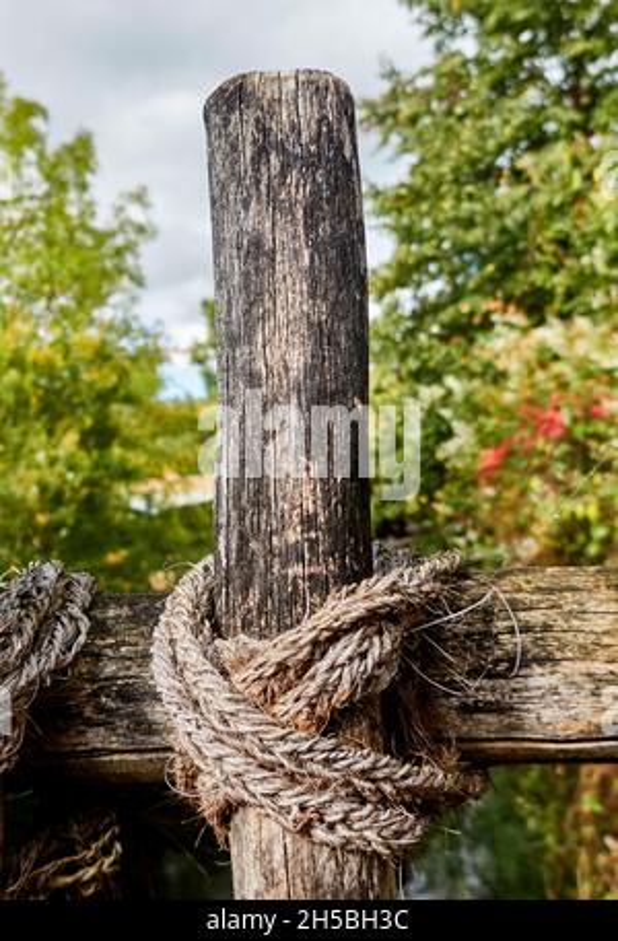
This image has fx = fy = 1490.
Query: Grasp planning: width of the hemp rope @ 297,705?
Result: About 23.0 cm
